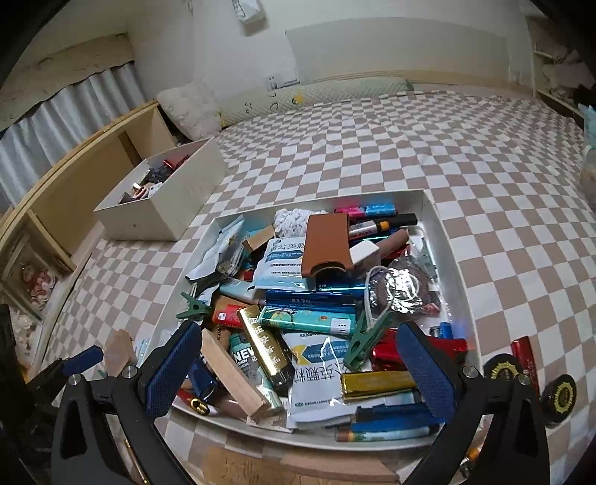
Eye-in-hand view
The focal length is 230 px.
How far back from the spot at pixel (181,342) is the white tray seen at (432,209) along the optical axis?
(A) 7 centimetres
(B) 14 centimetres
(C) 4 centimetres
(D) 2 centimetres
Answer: (B) 14 centimetres
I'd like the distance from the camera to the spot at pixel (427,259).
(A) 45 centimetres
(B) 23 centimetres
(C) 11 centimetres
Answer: (B) 23 centimetres
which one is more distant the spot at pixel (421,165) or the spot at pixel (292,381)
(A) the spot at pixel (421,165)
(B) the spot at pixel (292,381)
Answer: (A) the spot at pixel (421,165)
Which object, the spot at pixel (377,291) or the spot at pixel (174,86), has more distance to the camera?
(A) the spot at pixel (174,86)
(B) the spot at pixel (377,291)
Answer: (A) the spot at pixel (174,86)
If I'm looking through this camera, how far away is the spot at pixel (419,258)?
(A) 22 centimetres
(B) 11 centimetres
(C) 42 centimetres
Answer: (A) 22 centimetres
